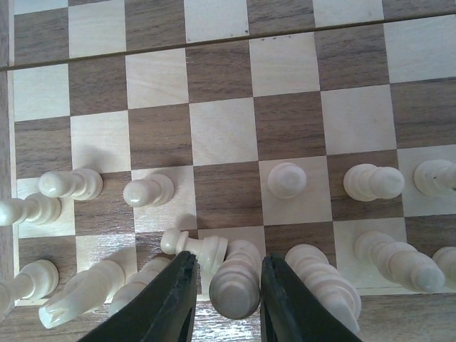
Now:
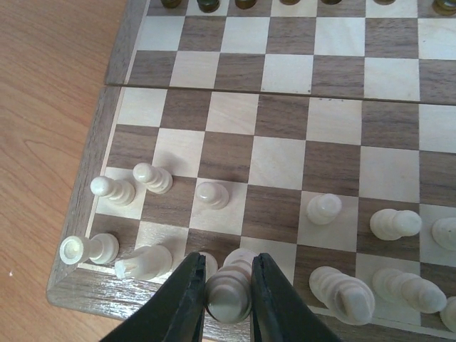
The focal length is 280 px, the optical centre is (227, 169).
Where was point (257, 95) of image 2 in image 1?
[183, 50]
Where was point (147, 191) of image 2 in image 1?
[74, 199]
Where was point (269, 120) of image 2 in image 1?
[204, 79]
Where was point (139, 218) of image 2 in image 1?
[73, 233]
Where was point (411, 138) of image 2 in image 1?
[378, 70]
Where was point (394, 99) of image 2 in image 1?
[352, 22]
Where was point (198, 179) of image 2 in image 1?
[132, 172]
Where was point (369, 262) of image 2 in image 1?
[348, 229]
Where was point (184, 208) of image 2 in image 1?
[125, 210]
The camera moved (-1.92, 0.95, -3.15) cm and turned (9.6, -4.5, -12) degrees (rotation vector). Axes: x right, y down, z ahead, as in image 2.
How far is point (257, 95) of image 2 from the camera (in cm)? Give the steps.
In image 1: (183, 50)
Lens distortion: small
With the camera's turn undone = (183, 50) rotated by (-9.6, 4.5, 12) degrees = (226, 99)
Parallax in x = 226 - 257 = -31 px
Pixels from centre = 226 - 227 = -1 px
Depth = (focal length · move right - pixels from centre · move ahead) / parallax = (280 · (-1.92) - (-1) · (-3.15)) / (-31) = (-537.6 - 3.15) / (-31) = -540.75 / (-31) = 17.4 cm
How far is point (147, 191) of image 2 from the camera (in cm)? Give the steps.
In image 1: (74, 199)
Lens distortion: small
With the camera's turn undone = (74, 199) rotated by (-9.6, 4.5, 12) degrees = (91, 215)
Parallax in x = 91 - 147 = -56 px
Pixels from centre = 91 - 227 = -136 px
Depth = (focal length · move right - pixels from centre · move ahead) / parallax = (280 · (-1.92) - (-136) · (-3.15)) / (-56) = (-537.6 - 428.4) / (-56) = -966 / (-56) = 17.2 cm
